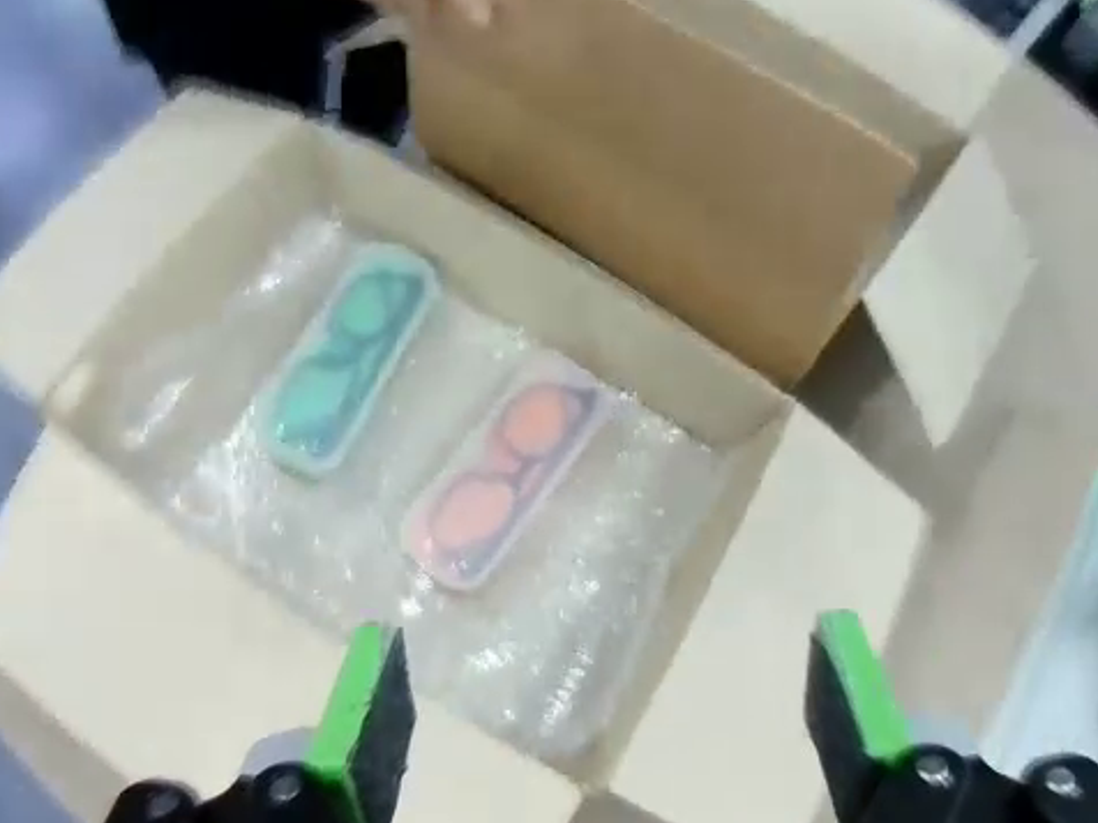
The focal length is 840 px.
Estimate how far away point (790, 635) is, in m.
0.428
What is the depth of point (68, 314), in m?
0.404
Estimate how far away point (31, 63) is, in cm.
150.1
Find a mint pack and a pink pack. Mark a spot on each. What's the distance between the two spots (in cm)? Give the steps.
Mint pack: pixel (342, 358), depth: about 51.1 cm
Pink pack: pixel (501, 471), depth: about 53.6 cm
Difference in the image plane: about 12.2 cm
Depth difference = 53.6 - 51.1 = 2.5 cm
Distance = sqrt(difference in the image plane^2 + depth difference^2) = sqrt(12.2^2 + 2.5^2) = 12.5 cm
